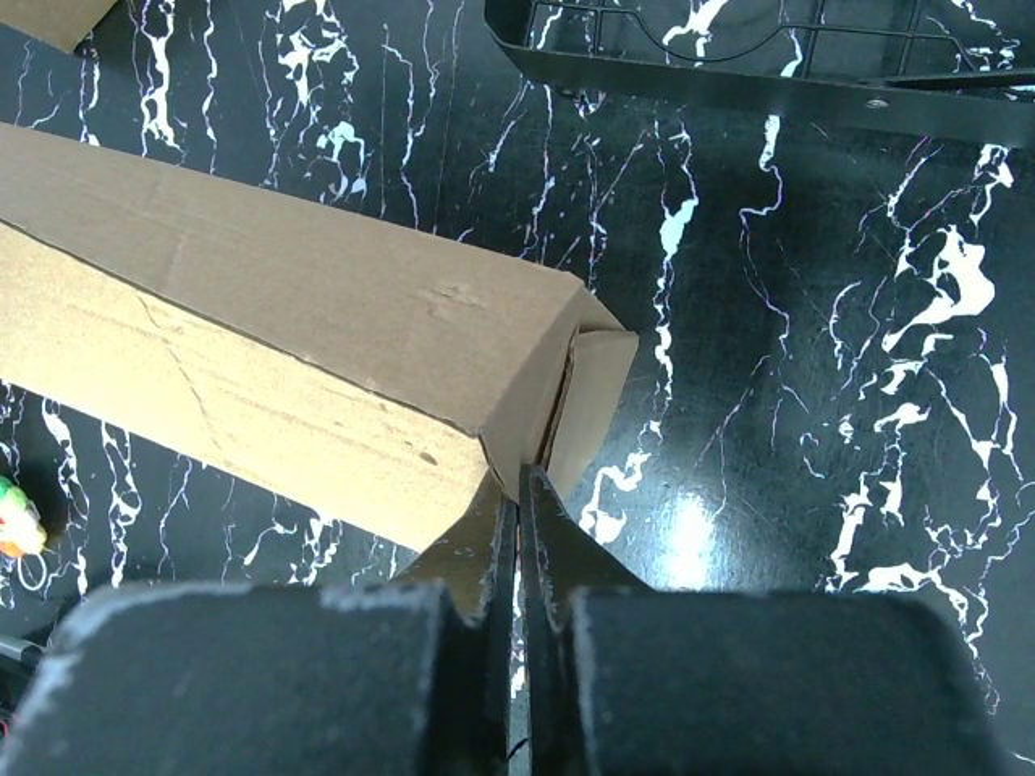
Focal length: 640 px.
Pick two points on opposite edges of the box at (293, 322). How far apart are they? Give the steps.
Real size ≈ 7.7 cm
Edges: (250, 480), (326, 207)
Apparent size = √((326 - 250)² + (480 - 207)²) = 283 px
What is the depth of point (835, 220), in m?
0.28
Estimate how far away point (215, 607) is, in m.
0.03
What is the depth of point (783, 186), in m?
0.29
